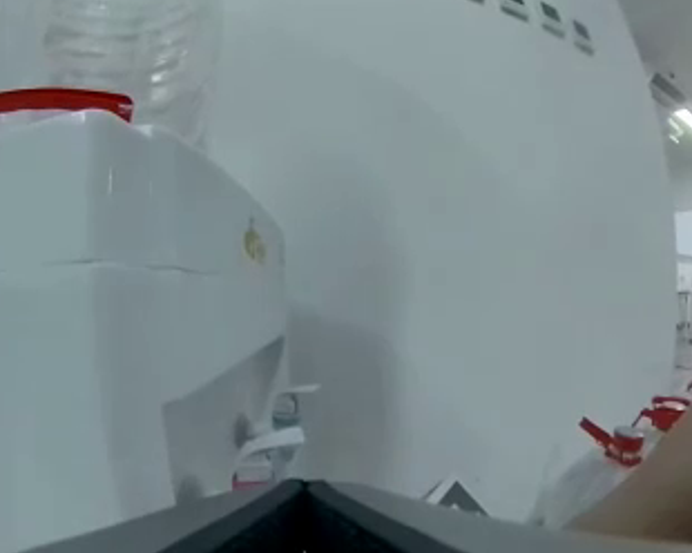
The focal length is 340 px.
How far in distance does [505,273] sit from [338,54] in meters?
0.462

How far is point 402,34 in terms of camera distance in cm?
55.3

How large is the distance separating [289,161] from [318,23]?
0.261m

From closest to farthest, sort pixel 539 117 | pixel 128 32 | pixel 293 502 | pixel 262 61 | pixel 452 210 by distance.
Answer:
pixel 293 502 < pixel 128 32 < pixel 262 61 < pixel 452 210 < pixel 539 117

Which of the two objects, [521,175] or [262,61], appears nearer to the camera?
[262,61]

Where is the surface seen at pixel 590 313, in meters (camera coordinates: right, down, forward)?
(0.540, 0.067, 0.679)

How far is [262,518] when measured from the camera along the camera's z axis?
0.070 metres

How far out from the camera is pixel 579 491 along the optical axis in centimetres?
67.9

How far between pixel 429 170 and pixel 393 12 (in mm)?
314

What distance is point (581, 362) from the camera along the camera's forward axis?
2.185 feet

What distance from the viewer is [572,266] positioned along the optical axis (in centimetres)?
66.0

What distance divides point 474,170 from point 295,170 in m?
0.314

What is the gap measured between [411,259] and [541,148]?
397 millimetres

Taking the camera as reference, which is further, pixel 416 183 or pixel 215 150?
pixel 416 183

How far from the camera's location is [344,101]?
19.87 inches

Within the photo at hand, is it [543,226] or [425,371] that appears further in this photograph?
[543,226]

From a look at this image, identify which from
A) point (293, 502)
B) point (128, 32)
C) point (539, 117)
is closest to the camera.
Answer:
point (293, 502)

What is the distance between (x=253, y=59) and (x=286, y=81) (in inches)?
2.45

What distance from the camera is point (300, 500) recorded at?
0.285 feet

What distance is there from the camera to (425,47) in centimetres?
56.6

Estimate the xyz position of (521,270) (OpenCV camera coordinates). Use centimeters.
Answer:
(32.3, -1.5, 60.5)

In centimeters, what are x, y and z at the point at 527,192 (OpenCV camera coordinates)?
(34.7, -16.3, 62.2)

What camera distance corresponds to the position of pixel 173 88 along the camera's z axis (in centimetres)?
40.5
